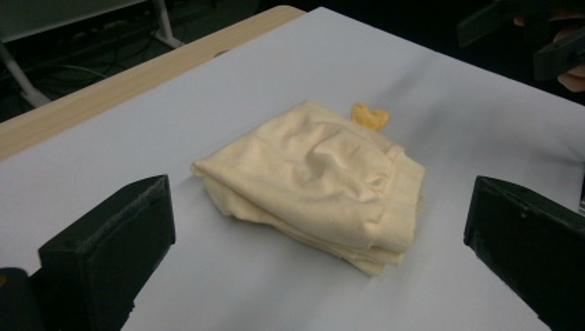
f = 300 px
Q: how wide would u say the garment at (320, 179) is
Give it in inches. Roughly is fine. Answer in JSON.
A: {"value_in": 7}
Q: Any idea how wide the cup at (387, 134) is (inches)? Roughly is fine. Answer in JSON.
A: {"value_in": null}
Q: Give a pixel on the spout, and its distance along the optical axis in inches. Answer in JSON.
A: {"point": null, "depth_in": null}
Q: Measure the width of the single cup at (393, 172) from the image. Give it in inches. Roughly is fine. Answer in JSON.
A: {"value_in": null}
